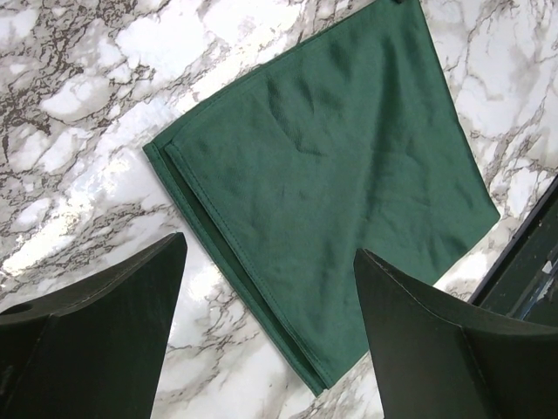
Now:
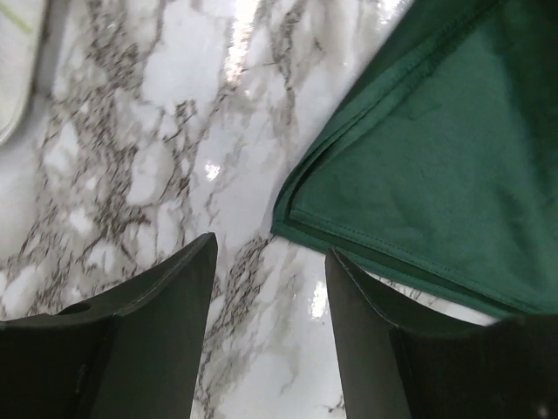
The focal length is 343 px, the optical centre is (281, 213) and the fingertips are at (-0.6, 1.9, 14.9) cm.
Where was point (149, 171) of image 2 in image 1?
[80, 95]
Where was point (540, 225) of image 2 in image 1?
[340, 285]
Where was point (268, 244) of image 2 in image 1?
[143, 215]
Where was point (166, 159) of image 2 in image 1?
[102, 95]
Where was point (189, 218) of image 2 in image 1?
[89, 153]
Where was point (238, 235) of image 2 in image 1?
[123, 192]
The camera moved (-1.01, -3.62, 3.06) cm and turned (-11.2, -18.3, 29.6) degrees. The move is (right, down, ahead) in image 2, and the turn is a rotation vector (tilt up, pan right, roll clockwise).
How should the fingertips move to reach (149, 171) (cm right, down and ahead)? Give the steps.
In image 1: (80, 95)
Lens distortion: small
Without the rotation = (80, 95) rotated by (11.2, 18.3, -29.6) degrees = (154, 122)
Disparity in y = 122 - 171 = -49 px
Pixels from centre = 122 - 213 = -91 px
Depth = (focal length * move down - pixels from centre * move ahead) / disparity = (343 * (-3.62) - (-91) * 3.06) / (-49) = (-1241.66 - (-278.46)) / (-49) = -963.2 / (-49) = 19.7 cm
Right of the camera = (x - centre x) * depth / focal length = (149 - 281) * 19.7 / 343 = -7.6 cm
Down from the camera = (y - centre y) * depth / focal length = (171 - 213) * 19.7 / 343 = -2.4 cm
From the fingertips = (right, down, depth) - fingertips = (-7.6, -2.4, 19.7) - (-0.6, 1.9, 14.9) = (-7.0, -4.3, 4.8) cm
Would closing now pinch that exact spot? no
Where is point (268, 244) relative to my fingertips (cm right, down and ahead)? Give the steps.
In image 1: (143, 215)
Lens distortion: small
Without the rotation = (143, 215) rotated by (11.2, 18.3, -29.6) degrees = (256, 189)
Disparity in y = 189 - 244 = -55 px
Pixels from centre = 189 - 213 = -24 px
Depth = (focal length * move down - pixels from centre * move ahead) / disparity = (343 * (-3.62) - (-24) * 3.06) / (-55) = (-1241.66 - (-73.44)) / (-55) = -1168.22 / (-55) = 21.2 cm
Right of the camera = (x - centre x) * depth / focal length = (268 - 281) * 21.2 / 343 = -0.8 cm
Down from the camera = (y - centre y) * depth / focal length = (244 - 213) * 21.2 / 343 = 1.9 cm
From the fingertips = (right, down, depth) - fingertips = (-0.8, 1.9, 21.2) - (-0.6, 1.9, 14.9) = (-0.2, 0.0, 6.3) cm
Would closing now pinch that exact spot? no
